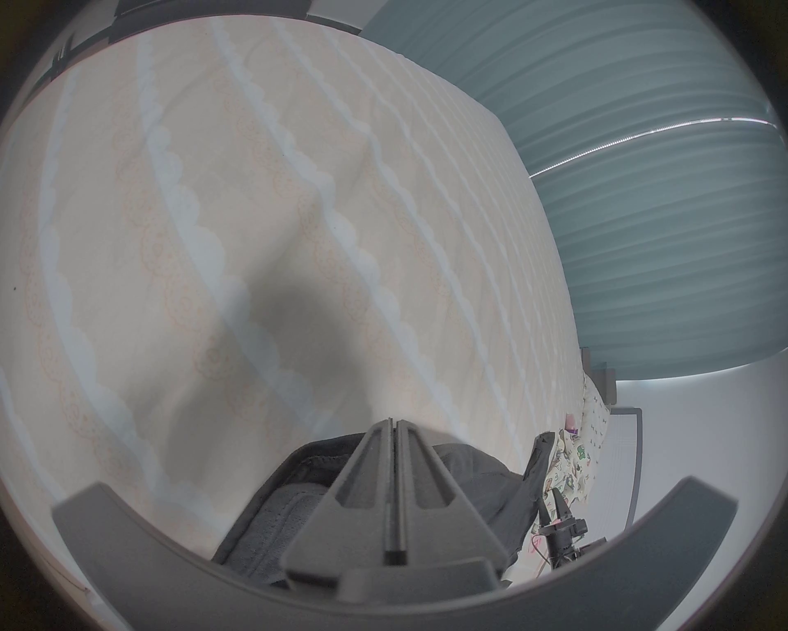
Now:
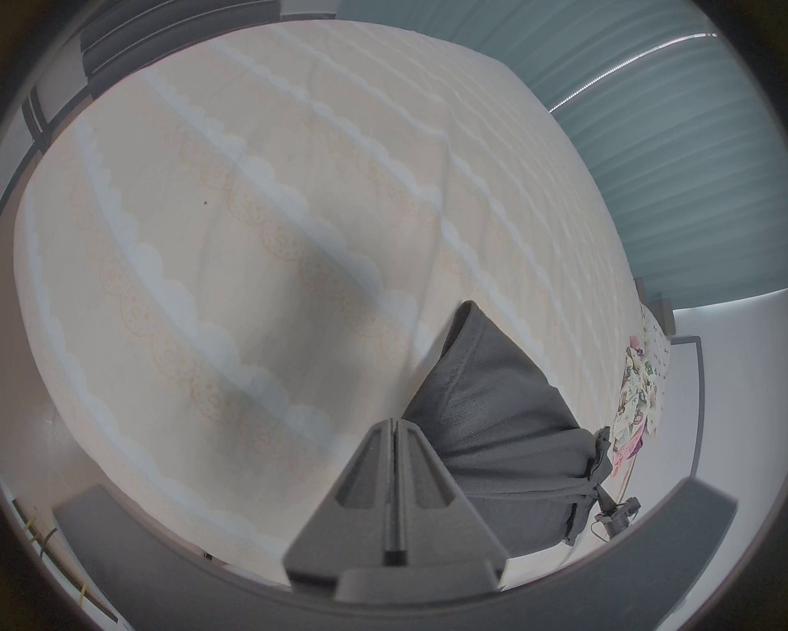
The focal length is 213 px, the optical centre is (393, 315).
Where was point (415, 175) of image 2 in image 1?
[230, 254]
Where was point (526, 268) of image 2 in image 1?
[413, 391]
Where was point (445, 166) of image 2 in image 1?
[305, 235]
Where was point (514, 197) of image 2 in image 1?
[429, 282]
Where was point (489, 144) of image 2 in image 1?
[419, 201]
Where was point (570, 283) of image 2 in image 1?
[491, 390]
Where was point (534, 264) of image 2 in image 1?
[431, 382]
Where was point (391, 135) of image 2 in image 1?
[229, 182]
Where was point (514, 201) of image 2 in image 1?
[428, 288]
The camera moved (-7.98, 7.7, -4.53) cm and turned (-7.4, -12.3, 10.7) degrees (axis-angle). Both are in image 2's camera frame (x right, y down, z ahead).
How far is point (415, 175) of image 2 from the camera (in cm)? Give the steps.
Same point in image 1: (230, 254)
Lens distortion: too large to triangulate
Depth by eye ≈ 14.1 cm
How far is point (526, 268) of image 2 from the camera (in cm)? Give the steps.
Same point in image 1: (413, 391)
Lens distortion: too large to triangulate
Depth by eye ≈ 19.1 cm
